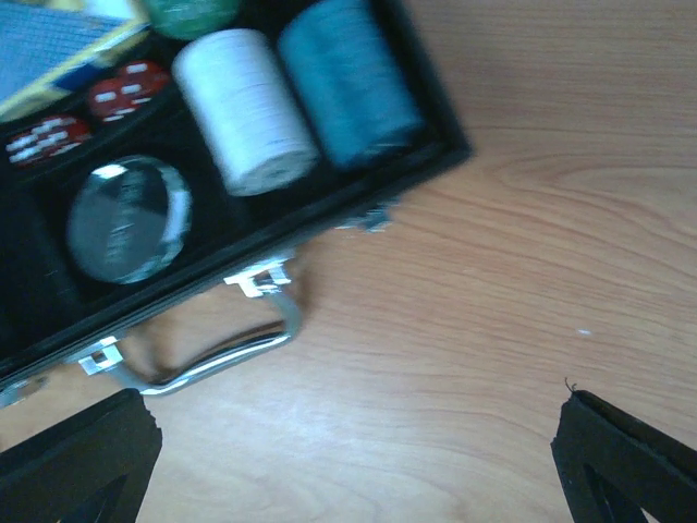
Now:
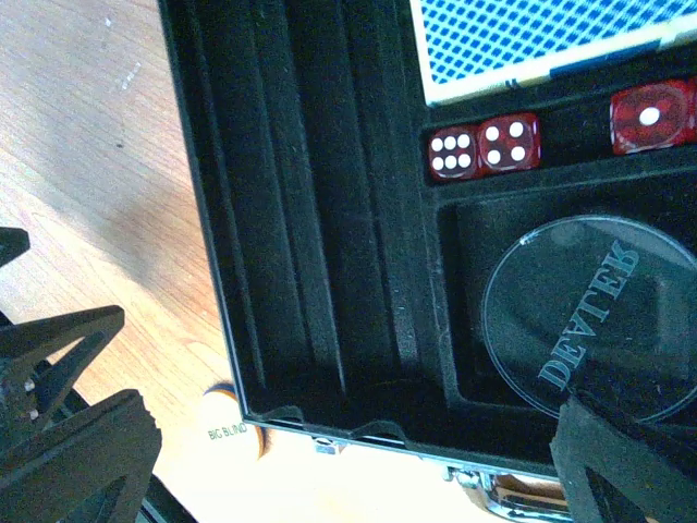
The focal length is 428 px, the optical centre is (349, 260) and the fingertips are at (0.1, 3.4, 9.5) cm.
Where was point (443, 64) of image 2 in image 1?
out of view
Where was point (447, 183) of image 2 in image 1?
[27, 168]
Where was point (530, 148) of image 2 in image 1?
[66, 131]
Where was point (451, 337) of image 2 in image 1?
[62, 264]
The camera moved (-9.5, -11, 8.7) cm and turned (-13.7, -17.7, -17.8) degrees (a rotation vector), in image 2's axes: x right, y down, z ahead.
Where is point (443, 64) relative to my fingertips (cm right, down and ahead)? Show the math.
Match in image 1: out of view, so can't triangulate
Depth ~ 12.4 cm
Right of the camera = (x - centre x) * depth / focal length = (443 - 349) * 12.4 / 428 = 2.7 cm
Down from the camera = (y - centre y) * depth / focal length = (64 - 260) * 12.4 / 428 = -5.7 cm
From the fingertips = (right, down, depth) - fingertips = (2.7, -5.7, 12.4) - (0.1, 3.4, 9.5) = (2.6, -9.1, 2.9) cm
Between the fingers? no
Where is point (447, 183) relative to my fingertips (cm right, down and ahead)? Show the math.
Match in image 1: (27, 168)
Lens distortion: small
Corrected for the turn = (27, 168) rotated by (13.7, 17.7, 17.8) degrees = (231, 5)
Parallax in x = 231 - 447 = -216 px
Pixels from centre = 231 - 349 = -118 px
Depth = (focal length * move right - pixels from centre * move ahead) / parallax = (428 * (-9.5) - (-118) * 8.7) / (-216) = (-4066 - (-1026.6)) / (-216) = -3039.4 / (-216) = 14.1 cm
Right of the camera = (x - centre x) * depth / focal length = (447 - 349) * 14.1 / 428 = 3.2 cm
Down from the camera = (y - centre y) * depth / focal length = (183 - 260) * 14.1 / 428 = -2.5 cm
From the fingertips = (right, down, depth) - fingertips = (3.2, -2.5, 14.1) - (0.1, 3.4, 9.5) = (3.1, -5.9, 4.6) cm
Between the fingers? no
